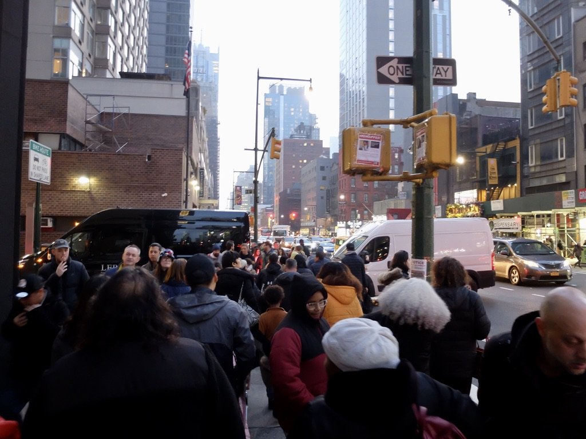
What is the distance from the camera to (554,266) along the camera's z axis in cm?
1694

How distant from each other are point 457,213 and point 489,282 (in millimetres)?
30117

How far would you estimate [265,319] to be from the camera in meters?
4.78

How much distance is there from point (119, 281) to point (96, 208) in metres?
22.1

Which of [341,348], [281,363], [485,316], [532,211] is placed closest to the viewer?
[341,348]

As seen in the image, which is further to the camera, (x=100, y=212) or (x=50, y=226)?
(x=50, y=226)

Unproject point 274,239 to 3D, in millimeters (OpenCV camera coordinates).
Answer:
(-1873, 2046, 44312)

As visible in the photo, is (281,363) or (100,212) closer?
(281,363)

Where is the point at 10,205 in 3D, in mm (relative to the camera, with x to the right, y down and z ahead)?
(-3079, -153, 4797)

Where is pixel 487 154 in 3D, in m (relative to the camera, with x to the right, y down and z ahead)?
(20.19, -6.73, 45.59)

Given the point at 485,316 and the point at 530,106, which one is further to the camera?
the point at 530,106

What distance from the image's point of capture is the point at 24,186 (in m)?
21.0

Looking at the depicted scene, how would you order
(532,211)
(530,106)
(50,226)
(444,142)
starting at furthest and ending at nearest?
(530,106), (532,211), (50,226), (444,142)

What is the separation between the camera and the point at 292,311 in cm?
334

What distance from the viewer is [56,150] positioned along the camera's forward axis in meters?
21.7

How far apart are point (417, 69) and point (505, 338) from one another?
164 inches

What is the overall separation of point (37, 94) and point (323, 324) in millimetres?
24323

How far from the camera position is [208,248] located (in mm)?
13508

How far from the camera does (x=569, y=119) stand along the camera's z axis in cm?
3475

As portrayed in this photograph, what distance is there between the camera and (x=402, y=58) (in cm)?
556

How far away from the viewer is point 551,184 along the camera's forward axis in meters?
36.9

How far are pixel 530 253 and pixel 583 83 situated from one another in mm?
21847

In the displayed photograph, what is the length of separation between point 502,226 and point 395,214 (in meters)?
10.8
